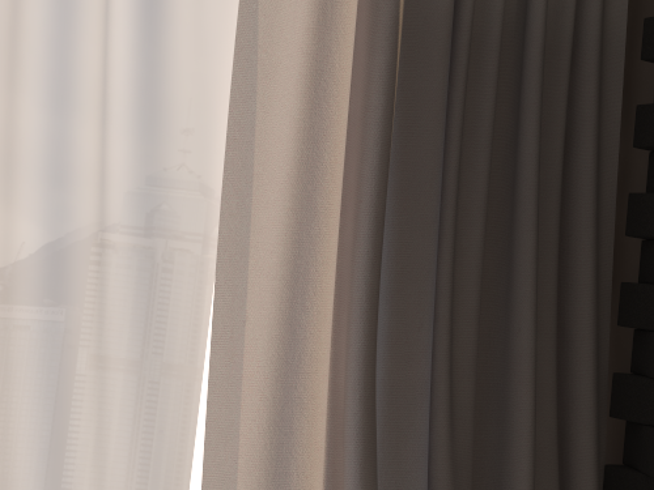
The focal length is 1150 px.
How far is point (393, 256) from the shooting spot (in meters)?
2.33

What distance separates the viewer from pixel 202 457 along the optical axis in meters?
2.18

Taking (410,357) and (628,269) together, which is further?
(628,269)

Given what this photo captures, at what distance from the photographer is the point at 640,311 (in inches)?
98.3

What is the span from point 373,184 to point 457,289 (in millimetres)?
331

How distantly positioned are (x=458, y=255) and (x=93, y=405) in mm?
819

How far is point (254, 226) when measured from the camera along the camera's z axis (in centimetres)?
218

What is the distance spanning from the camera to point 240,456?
219 cm

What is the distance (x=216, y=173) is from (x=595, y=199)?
2.95 feet

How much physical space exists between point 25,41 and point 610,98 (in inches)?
53.0

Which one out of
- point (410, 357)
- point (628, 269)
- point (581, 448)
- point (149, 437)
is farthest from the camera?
point (628, 269)

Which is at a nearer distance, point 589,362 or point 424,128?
point 424,128

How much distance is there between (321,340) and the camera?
2.18 m

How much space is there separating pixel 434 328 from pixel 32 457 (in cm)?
82

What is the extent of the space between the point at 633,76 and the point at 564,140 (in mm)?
312

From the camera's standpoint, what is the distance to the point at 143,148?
211 centimetres

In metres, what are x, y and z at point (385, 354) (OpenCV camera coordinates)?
(0.12, 0.22, 2.31)

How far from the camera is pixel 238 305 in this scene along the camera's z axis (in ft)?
7.15

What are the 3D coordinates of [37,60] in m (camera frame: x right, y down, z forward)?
(-0.50, -0.32, 1.99)

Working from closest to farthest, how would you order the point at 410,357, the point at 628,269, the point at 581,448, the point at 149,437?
the point at 149,437, the point at 410,357, the point at 581,448, the point at 628,269

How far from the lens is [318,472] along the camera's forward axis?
7.15 feet

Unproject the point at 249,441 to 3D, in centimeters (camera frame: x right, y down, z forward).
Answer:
(-15, 37, 220)

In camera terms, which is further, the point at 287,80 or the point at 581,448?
the point at 581,448
